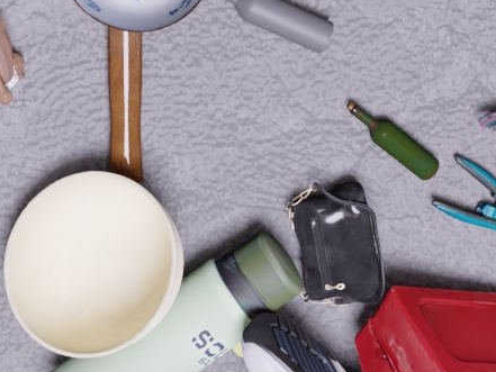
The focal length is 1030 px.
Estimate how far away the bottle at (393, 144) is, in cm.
94.5
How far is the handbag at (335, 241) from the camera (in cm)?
94.4
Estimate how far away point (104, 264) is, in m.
0.831
